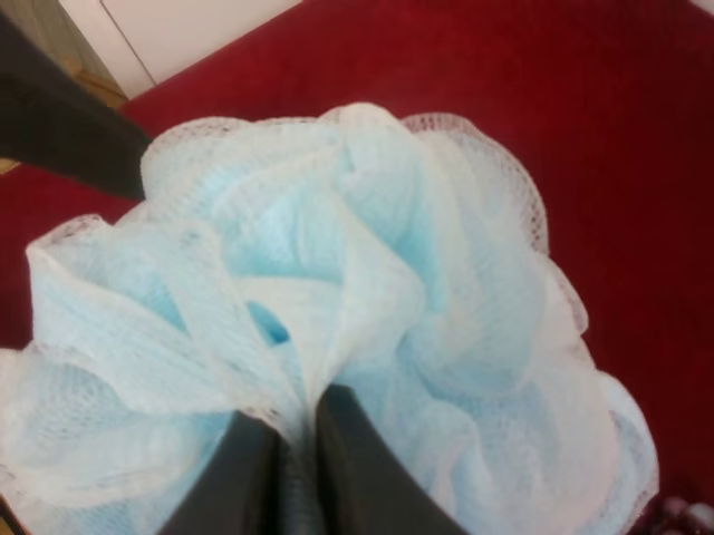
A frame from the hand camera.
The point at 454,116 — depth? A rough figure will do. Reply in plain English.
The image puts the point at 454,116 at a depth of 487 millimetres.
I want the one farther from the camera, the point at 560,22 or the point at 147,94. Reply in plain English.
In terms of distance to the camera, between the point at 560,22 and the point at 147,94 the larger belongs to the point at 147,94.
camera to the point at 657,263 longer than camera to the point at 17,317? (Y/N)
N
How distant is the point at 17,317 from the point at 147,94? A rough figure will do. Reply in plain English.
In the real scene, the point at 147,94 and the point at 17,317 are separated by 220 millimetres, point to point.
How far is the point at 685,247 away from the point at 454,116? A rough figure will do. Reply in plain English.
In the real scene, the point at 685,247 and the point at 454,116 are separated by 177 millimetres, point to point.
Give me the range from the camera to the point at 685,247. A rough figure will do. Reply in plain English.
The point at 685,247 has a depth from the camera of 412 millimetres.
From this vantage point, how far off is the point at 581,193? A rough figure will do. Reply in plain English.
The point at 581,193 is at a depth of 447 millimetres.
